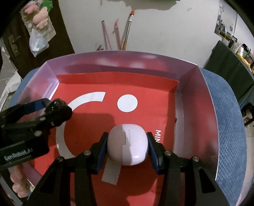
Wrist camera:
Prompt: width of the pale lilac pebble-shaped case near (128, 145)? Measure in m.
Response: 0.044 m

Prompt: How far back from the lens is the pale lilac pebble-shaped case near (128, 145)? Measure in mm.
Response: 93 mm

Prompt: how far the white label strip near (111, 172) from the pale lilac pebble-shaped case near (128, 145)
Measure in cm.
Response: 5.1 cm

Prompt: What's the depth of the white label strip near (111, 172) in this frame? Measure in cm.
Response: 10.4 cm

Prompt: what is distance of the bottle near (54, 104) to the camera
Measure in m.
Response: 0.112 m

